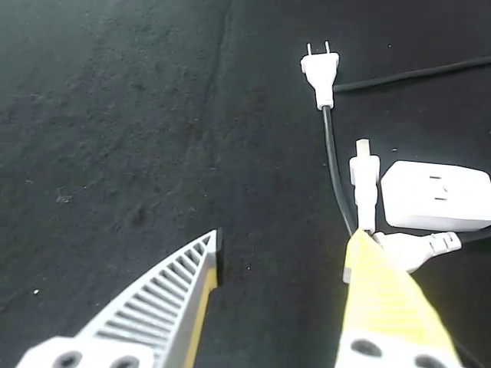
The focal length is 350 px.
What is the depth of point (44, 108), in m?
0.234
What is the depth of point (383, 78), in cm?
22.6
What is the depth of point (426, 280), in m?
0.162
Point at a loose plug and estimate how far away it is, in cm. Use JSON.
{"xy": [321, 71], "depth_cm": 22.6}
